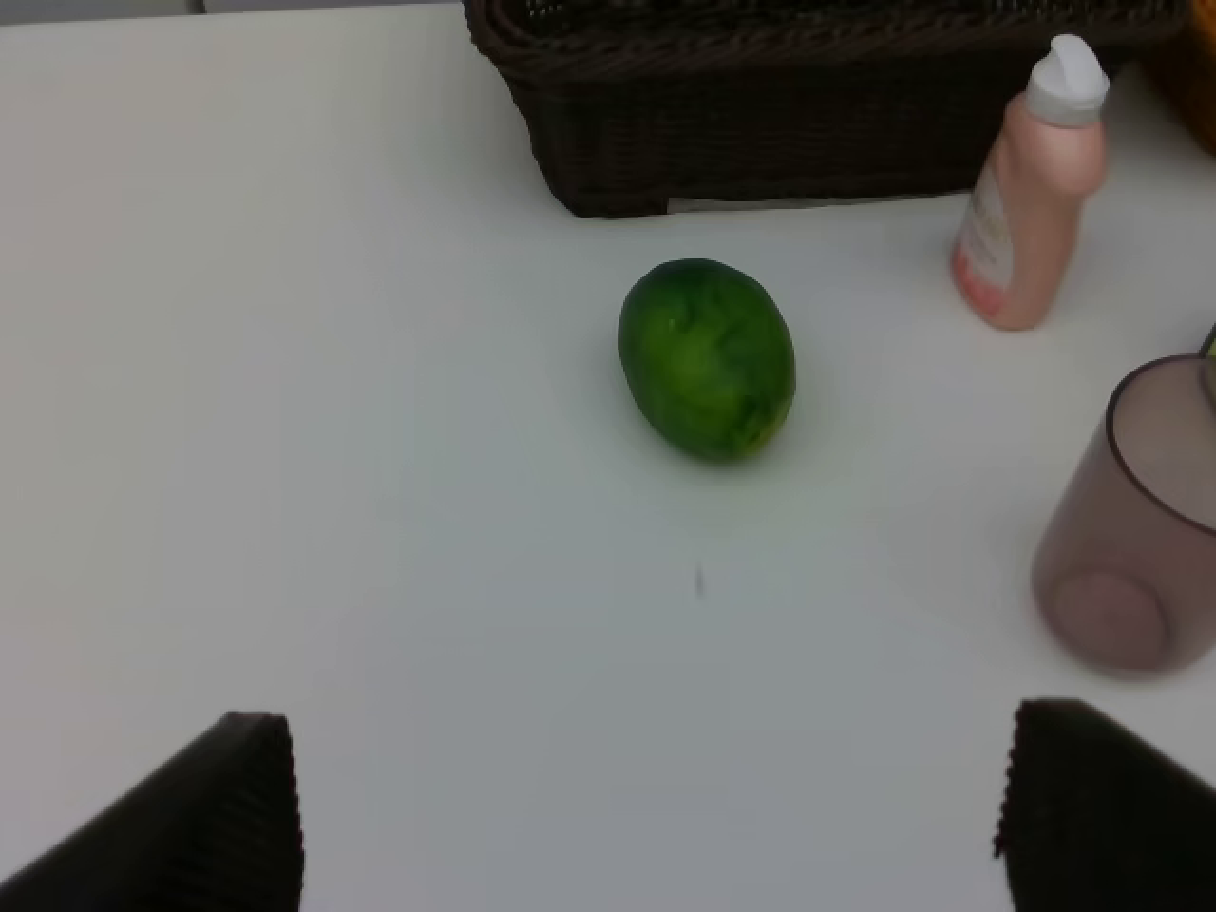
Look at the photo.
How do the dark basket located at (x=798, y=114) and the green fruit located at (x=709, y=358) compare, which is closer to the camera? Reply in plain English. When the dark basket located at (x=798, y=114) and the green fruit located at (x=709, y=358) are compared by distance to the camera, the closer is the green fruit.
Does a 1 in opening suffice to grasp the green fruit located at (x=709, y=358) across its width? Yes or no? No
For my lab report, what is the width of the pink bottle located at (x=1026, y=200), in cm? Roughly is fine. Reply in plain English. A gripper closing on the pink bottle located at (x=1026, y=200) needs an opening of about 4 cm.
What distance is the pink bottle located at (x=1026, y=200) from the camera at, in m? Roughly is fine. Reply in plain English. Seen from the camera, the pink bottle located at (x=1026, y=200) lies at a depth of 0.44 m.
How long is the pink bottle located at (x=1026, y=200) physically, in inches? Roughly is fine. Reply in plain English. In the real world, the longest dimension of the pink bottle located at (x=1026, y=200) is about 5 in.
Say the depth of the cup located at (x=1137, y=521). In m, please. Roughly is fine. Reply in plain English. The cup located at (x=1137, y=521) sits 0.34 m from the camera.
